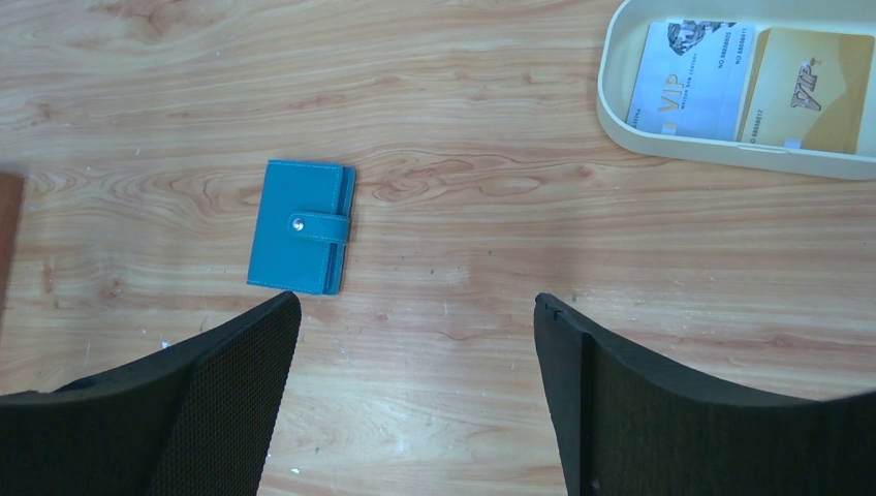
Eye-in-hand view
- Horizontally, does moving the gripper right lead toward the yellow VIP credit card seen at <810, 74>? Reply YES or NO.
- YES.
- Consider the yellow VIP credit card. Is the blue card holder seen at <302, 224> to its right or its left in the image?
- Left.
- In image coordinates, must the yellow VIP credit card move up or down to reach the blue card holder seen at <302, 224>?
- Down.
